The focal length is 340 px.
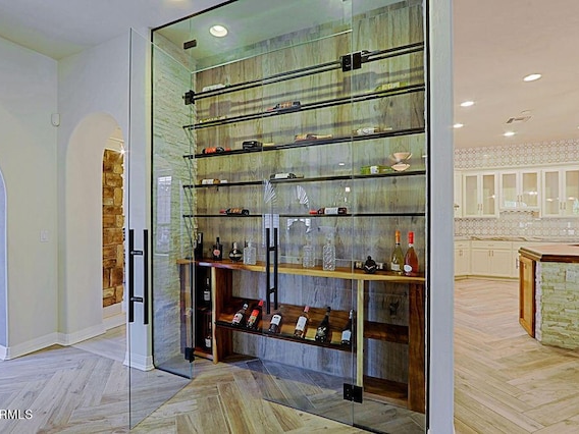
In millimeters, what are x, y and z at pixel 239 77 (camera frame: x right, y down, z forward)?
(-494, -1355, 3292)

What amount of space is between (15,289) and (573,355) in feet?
18.4

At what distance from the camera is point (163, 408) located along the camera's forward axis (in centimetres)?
242

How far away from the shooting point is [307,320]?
286 centimetres

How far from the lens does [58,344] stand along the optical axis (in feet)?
11.8

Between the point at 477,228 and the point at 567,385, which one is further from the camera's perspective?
the point at 477,228

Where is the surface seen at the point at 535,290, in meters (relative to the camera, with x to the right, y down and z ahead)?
(2.78, 0.84, 3.90)

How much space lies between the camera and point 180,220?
3.16 m

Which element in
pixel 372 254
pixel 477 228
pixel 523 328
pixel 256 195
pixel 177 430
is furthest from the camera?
pixel 477 228

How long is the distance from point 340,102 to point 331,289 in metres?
1.57

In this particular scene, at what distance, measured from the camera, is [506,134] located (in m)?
6.51

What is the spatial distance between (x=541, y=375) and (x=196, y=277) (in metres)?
3.22

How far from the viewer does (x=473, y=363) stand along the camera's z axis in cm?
326

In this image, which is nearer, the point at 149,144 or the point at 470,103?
the point at 149,144

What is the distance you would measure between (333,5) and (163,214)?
7.28 feet

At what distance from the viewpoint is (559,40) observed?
9.96 feet

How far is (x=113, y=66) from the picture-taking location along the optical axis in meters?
3.33

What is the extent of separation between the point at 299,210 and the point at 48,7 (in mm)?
2673

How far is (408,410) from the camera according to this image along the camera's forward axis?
2.33 m

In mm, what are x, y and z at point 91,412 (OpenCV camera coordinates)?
(-1404, 1381, 2364)

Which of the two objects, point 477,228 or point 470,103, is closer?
point 470,103

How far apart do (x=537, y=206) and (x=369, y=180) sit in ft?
20.8

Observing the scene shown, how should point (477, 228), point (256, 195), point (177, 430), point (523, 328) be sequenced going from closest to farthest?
point (177, 430)
point (256, 195)
point (523, 328)
point (477, 228)
